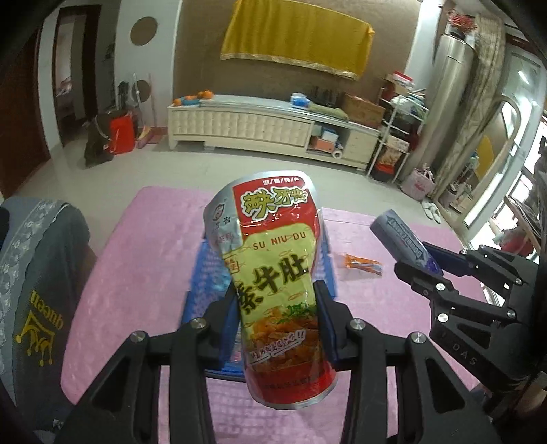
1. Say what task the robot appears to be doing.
The robot seems to be picking up packaged items from a pink-covered table and moving them, possibly into or out of a blue container.
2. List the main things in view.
In view are black robot arms, a red and yellow snack packet, a blue container, a small orange packet, a dark cylindrical item, a pink-covered table, a dark cloth with yellow lettering, a low white cabinet, a yellow cloth, a shelf rack and a red bag.
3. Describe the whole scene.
Black robot arms work over a table with a pink cover, with one gripper holding a large red and yellow snack packet above a blue container and another arm at the right by a dark cylindrical item. A small orange packet lies on the table. Behind it is a room with a pale floor, a long low white cabinet, a yellow cloth hanging on the wall and a cluttered right side with a small shelf rack.
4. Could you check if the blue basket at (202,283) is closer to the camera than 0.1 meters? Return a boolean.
false
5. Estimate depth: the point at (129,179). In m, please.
approx. 1.115 meters
